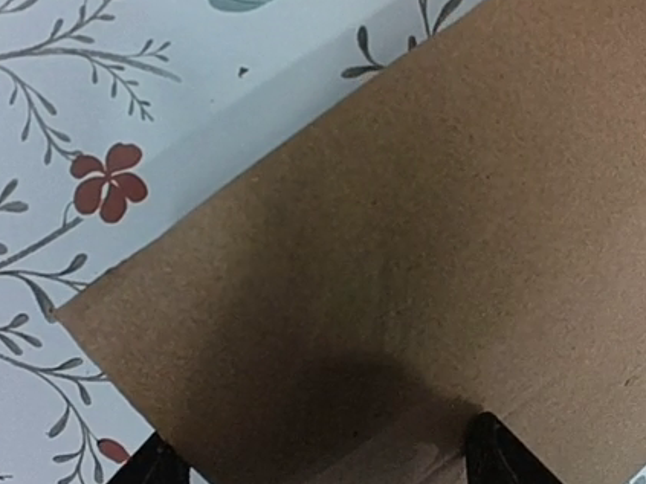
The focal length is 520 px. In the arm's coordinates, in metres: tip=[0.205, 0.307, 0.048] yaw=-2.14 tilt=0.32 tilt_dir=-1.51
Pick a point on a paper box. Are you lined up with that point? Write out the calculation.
Paper box: pixel (544, 228)
Going straight down, the gripper lands at: (328, 444)
Error right in the image: about 0.042 m
Error up in the image: about 0.042 m
Image right, in the arm's axes = (cos(yaw), sin(yaw)) = (cos(-2.14), sin(-2.14)) = (-0.539, -0.842)
Image up, in the arm's axes = (-sin(yaw), cos(yaw)) = (0.842, -0.539)
Move = error right * image right + error up * image up = 0.042 * (-0.539, -0.842) + 0.042 * (0.842, -0.539) = (0.013, -0.058) m
Target = tip + move = (0.205, 0.307) + (0.013, -0.058) = (0.218, 0.249) m
Distance to move = sqrt(0.013^2 + (-0.058)^2) = 0.059 m
Lined up (within 0.02 m)? 0.059 >= 0.02, so no
